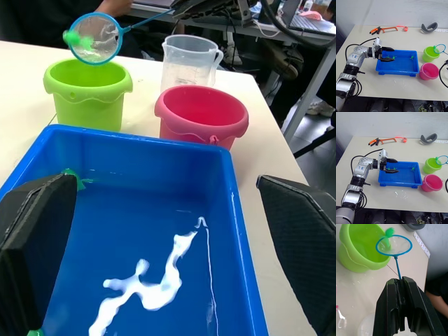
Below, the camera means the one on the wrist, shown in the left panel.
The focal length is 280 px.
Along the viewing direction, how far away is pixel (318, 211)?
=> 0.068 m
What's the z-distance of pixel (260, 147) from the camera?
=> 0.449 m
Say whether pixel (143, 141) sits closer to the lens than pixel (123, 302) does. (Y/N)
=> N
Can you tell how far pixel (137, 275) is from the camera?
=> 0.232 m
